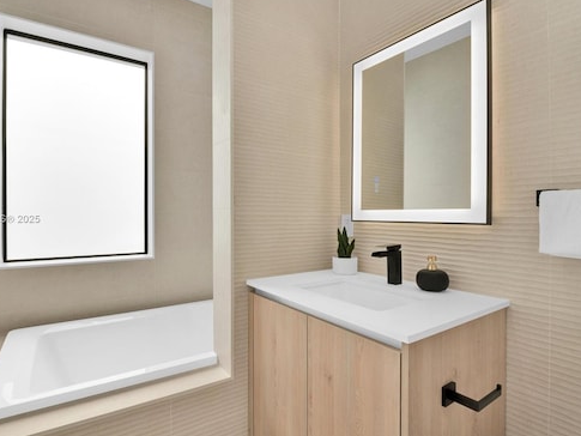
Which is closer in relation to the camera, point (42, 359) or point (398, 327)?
point (398, 327)

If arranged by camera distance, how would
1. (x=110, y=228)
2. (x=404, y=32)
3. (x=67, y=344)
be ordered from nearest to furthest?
(x=404, y=32), (x=67, y=344), (x=110, y=228)

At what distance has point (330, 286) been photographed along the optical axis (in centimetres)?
152

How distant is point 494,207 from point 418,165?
341 millimetres

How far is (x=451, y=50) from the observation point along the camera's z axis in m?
1.33

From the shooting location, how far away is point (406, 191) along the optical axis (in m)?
1.50

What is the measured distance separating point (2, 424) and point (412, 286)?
151 cm

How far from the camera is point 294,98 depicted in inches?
64.5

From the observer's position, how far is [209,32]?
2.47 metres

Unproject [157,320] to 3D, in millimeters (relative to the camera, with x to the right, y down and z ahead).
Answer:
(-870, 666, 2111)

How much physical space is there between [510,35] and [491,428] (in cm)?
131

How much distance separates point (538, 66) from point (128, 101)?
7.39 ft

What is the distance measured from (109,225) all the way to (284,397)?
1650 mm

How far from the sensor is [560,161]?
1.08 metres

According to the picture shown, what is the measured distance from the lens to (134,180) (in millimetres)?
2285

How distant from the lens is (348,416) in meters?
1.01

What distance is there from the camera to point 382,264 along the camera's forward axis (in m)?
1.60

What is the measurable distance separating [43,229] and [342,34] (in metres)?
2.09

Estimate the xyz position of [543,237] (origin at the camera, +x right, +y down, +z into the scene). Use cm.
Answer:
(75, 6, 105)

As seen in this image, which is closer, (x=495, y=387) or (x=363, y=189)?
(x=495, y=387)

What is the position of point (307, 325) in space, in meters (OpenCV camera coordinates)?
(0.05, 0.37, 1.15)

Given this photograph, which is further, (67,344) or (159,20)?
(159,20)

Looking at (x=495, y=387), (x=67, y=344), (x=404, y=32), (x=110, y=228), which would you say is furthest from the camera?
(x=110, y=228)
